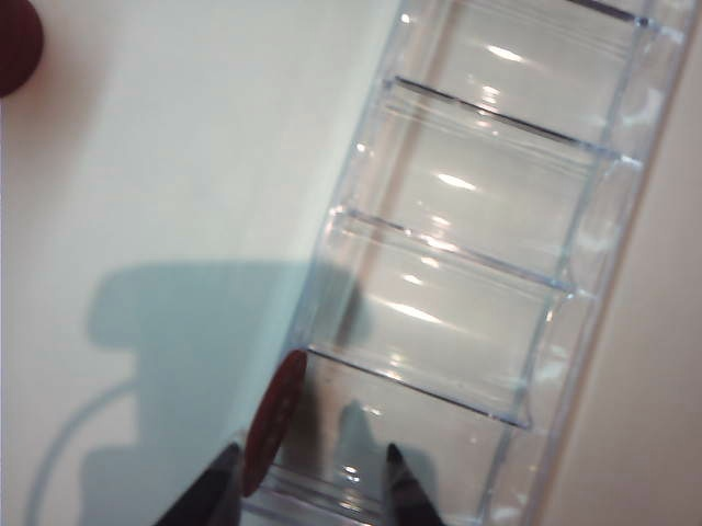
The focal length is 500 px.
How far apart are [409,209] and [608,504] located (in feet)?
0.352

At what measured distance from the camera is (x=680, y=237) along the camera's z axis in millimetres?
155

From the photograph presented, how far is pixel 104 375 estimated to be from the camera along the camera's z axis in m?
0.154

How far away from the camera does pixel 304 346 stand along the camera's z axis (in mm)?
153

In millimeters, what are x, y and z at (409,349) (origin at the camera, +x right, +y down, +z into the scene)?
(15, 26, 153)

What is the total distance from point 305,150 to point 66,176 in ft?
0.245

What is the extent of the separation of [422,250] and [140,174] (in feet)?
0.299

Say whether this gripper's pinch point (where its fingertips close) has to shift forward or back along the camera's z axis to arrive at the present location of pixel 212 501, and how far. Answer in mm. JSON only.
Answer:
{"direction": "back", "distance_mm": 17}

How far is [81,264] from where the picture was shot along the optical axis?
0.155m

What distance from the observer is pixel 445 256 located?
155 mm

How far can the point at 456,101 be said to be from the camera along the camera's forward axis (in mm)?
157

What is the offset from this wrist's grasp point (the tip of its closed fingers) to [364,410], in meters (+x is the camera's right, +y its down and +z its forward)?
(0.011, 0.007, 0.057)

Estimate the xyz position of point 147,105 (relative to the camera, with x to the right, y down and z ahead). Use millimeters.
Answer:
(-67, -50, 157)

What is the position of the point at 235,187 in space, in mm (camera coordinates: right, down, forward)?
(-39, -24, 156)

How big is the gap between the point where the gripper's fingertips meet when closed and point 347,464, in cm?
6.1

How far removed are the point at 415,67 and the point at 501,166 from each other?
0.041 m

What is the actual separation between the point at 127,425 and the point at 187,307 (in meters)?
0.040

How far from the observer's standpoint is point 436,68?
0.158 m

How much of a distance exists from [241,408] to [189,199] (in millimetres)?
67

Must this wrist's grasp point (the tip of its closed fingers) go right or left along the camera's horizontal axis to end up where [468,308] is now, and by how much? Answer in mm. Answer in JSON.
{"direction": "right", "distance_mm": 43}

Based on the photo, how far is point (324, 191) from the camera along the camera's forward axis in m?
0.156

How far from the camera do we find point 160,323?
15.4 centimetres
